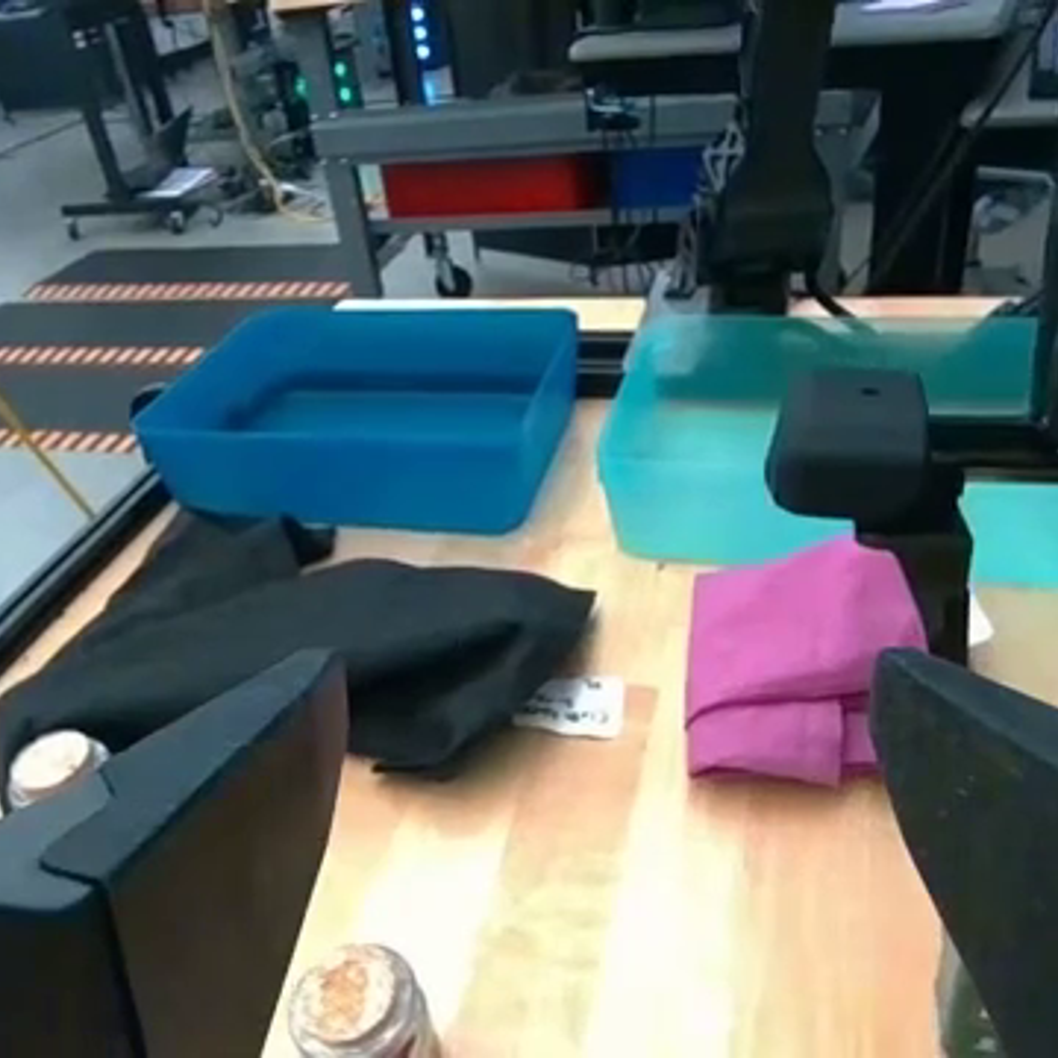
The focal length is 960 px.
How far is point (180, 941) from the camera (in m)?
0.068
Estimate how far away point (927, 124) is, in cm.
101.8
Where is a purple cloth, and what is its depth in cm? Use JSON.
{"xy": [794, 618], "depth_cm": 42.1}
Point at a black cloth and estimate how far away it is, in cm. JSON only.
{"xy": [451, 636], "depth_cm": 41.9}
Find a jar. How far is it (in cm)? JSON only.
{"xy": [360, 1003], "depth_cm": 27.9}
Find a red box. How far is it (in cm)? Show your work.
Pixel: (509, 186)
Endpoints: (386, 191), (604, 182)
Apparent span = sqrt((604 - 386)^2 + (191 - 182)^2) = 218 px
True span: about 55.4 cm
Depth = focal length * true span / apparent span = 960 * 55.4 / 218 = 244.0 cm
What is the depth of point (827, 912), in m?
0.346
